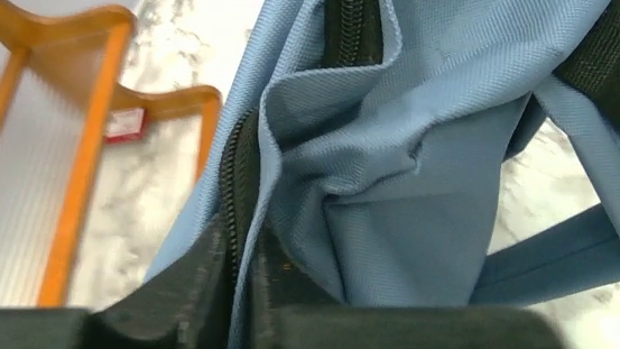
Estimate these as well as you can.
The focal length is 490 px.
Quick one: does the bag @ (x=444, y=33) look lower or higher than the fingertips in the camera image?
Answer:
higher
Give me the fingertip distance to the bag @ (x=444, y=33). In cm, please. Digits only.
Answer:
10.3
